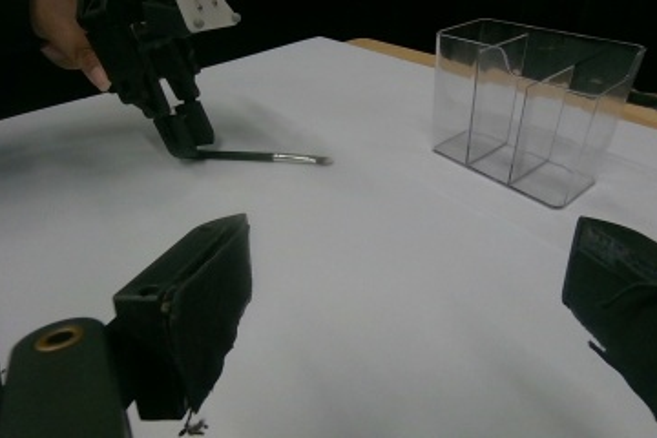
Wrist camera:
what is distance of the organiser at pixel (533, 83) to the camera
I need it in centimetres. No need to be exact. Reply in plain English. Roughly 25 centimeters.
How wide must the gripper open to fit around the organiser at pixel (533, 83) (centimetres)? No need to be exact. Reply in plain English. Close to 13 centimeters.
